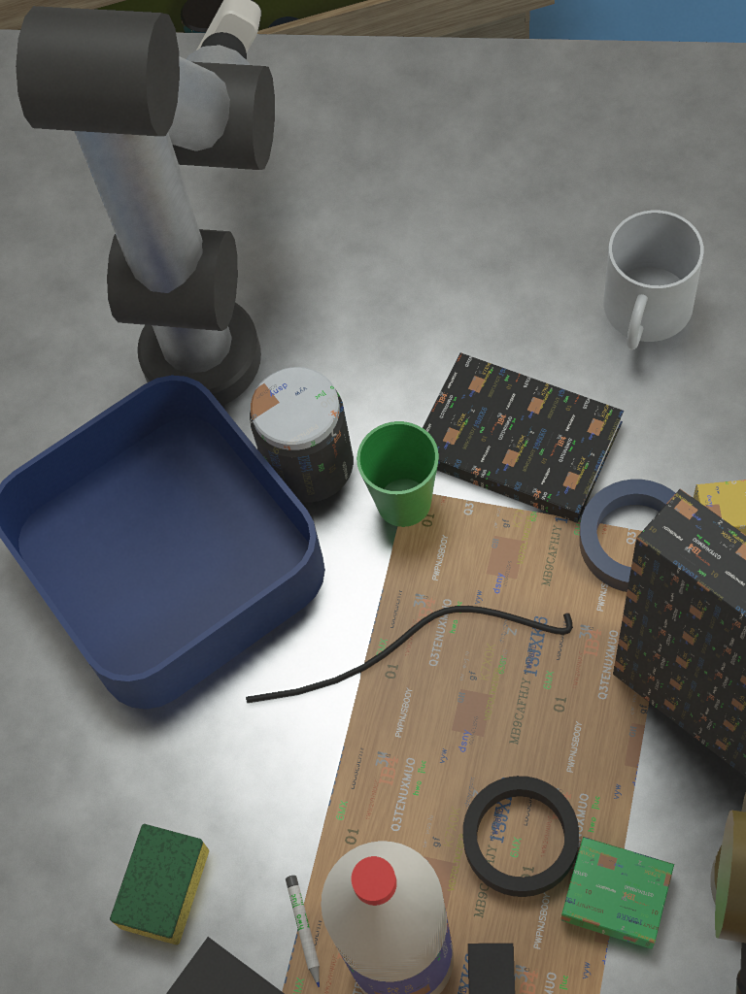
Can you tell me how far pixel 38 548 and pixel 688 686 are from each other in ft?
2.090

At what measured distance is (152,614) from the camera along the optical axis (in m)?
1.500

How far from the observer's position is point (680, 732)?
1.413m

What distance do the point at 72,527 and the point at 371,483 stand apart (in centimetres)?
31.5

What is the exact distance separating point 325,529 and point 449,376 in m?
0.196

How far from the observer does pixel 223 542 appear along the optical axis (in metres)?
1.527

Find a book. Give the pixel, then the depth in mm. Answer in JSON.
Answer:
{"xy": [521, 436], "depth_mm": 1527}

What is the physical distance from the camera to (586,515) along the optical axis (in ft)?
4.872

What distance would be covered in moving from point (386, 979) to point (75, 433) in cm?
60.7

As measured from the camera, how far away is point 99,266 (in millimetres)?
1682

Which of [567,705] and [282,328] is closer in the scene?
[567,705]

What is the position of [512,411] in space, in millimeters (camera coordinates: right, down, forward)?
(136, -84, 1540)

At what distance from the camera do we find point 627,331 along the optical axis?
1.585 metres

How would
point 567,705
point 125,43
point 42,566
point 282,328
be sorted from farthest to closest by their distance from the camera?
1. point 282,328
2. point 42,566
3. point 567,705
4. point 125,43

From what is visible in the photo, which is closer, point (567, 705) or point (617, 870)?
point (617, 870)

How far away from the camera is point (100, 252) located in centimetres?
169.0

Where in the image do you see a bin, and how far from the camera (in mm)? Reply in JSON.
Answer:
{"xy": [160, 540], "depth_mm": 1533}

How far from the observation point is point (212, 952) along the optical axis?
132.7cm

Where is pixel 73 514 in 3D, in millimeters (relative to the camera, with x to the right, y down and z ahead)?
(-294, 18, 1553)
